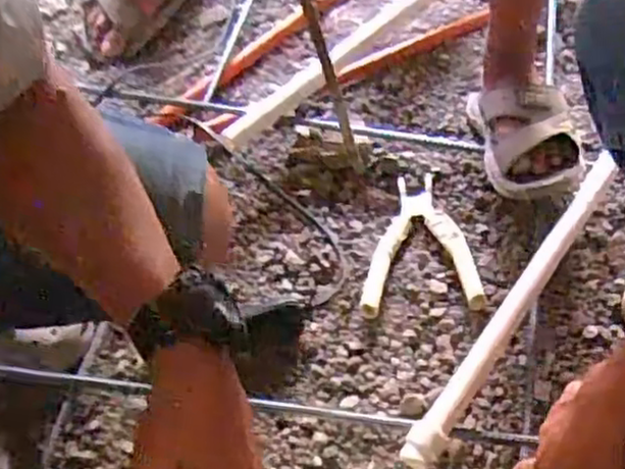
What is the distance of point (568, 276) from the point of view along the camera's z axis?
749mm

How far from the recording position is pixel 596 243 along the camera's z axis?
30.70 inches

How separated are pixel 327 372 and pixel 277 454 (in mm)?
99

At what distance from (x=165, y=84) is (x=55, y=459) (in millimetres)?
503

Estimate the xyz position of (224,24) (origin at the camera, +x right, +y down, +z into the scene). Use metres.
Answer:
(-0.116, -0.292, 1.074)

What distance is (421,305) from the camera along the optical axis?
0.78 meters

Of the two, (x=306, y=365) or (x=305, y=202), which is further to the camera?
(x=305, y=202)

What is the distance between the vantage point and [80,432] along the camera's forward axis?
2.462ft

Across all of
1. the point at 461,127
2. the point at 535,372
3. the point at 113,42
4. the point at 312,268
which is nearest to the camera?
the point at 535,372

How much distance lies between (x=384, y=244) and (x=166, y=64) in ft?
1.38

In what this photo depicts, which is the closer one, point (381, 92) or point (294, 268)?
point (294, 268)

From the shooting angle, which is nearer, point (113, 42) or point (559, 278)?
point (559, 278)

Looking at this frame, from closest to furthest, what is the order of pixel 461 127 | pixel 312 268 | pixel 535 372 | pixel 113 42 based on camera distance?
pixel 535 372
pixel 312 268
pixel 461 127
pixel 113 42

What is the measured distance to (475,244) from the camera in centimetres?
81.4

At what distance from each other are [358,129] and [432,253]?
190 mm

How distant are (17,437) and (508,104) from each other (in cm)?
61.7

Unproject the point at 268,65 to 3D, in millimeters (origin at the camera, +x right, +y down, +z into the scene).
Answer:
(-52, -223, 1003)

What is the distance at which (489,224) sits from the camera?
2.703 feet

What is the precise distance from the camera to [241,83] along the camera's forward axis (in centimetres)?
99.2

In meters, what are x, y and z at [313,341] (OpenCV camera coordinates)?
(0.003, 0.117, 0.782)

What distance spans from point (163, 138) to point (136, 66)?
0.51 m

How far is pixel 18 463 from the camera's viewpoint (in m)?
0.73

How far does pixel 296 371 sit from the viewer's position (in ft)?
2.50
